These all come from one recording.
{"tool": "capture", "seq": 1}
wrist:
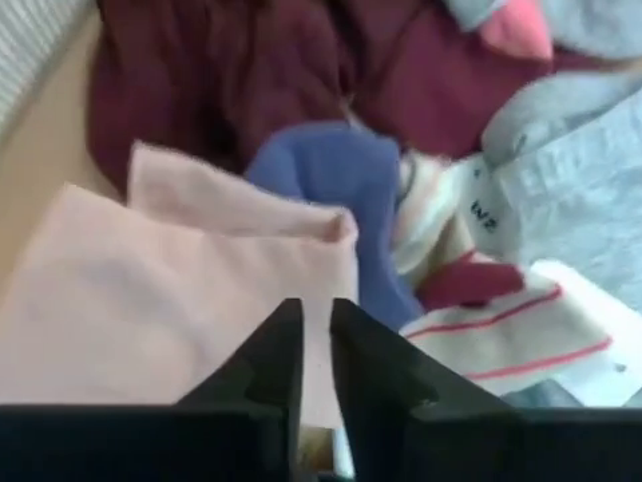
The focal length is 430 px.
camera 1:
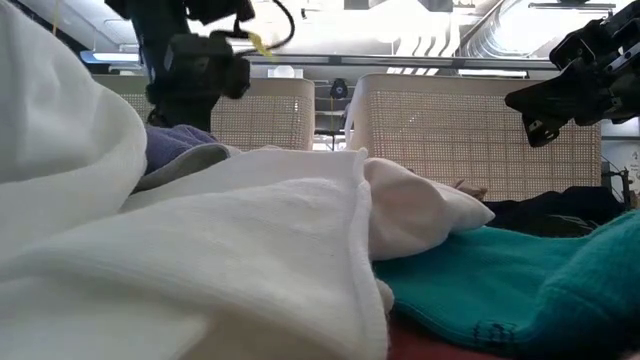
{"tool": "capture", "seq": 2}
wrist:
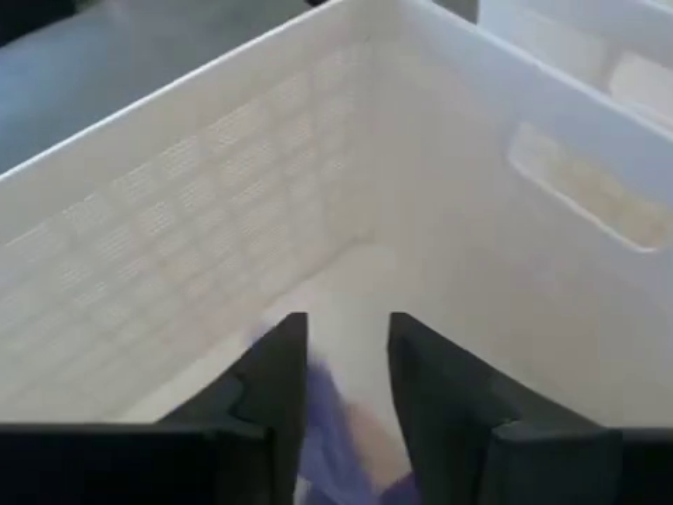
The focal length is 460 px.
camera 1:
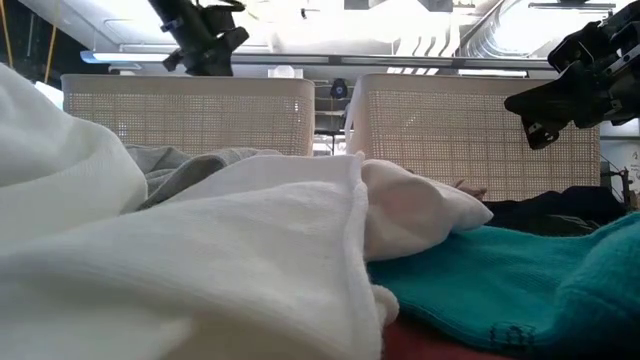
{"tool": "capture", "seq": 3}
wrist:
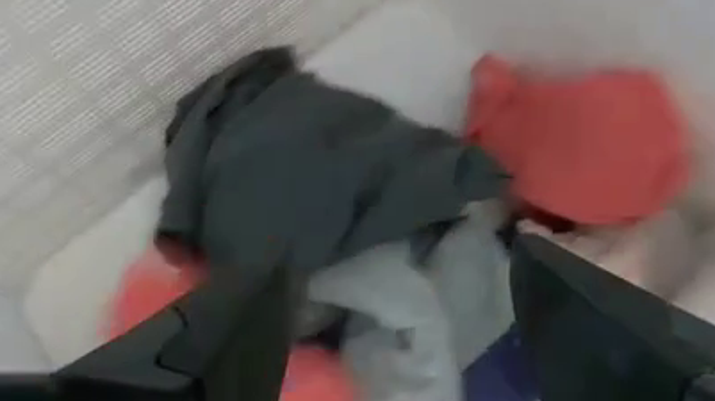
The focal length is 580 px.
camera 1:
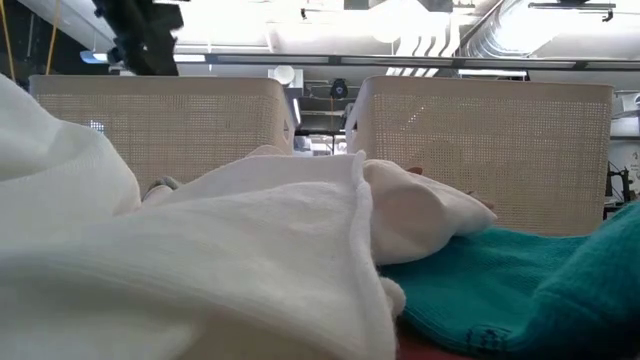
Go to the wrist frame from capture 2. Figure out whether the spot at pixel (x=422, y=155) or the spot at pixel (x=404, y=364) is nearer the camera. The spot at pixel (x=404, y=364).
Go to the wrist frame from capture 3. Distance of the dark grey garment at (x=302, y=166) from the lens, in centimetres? 27.0 cm.
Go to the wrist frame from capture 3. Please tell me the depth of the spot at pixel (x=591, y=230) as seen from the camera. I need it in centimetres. 30.9 cm.
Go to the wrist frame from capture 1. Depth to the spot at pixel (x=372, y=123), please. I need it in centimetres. 19.0 cm.
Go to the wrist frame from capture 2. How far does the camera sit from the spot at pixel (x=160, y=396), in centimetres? 34.4 cm.
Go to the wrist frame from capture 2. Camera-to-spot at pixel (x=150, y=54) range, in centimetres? 198.4 cm.
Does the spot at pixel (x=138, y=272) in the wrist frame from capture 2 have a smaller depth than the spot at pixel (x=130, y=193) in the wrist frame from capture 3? Yes.
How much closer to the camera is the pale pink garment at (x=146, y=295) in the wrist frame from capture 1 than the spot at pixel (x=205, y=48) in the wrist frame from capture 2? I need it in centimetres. 183.3 cm.
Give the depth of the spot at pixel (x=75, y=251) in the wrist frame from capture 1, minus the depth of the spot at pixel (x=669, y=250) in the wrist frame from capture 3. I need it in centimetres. -15.8 cm.
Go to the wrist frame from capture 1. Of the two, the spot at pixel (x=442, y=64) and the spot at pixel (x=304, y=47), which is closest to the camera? The spot at pixel (x=304, y=47).
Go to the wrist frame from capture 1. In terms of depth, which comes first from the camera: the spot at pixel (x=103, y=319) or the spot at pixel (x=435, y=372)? The spot at pixel (x=435, y=372).
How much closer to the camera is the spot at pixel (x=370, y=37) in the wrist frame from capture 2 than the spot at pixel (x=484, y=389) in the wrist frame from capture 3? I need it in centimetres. 3.9 cm.
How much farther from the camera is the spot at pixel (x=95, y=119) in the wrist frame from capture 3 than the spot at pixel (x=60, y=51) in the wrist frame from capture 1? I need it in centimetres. 14.6 cm.
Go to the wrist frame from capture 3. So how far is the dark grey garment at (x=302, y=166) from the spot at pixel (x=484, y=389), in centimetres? 14.4 cm.
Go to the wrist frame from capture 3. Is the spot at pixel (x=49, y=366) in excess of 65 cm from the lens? No.
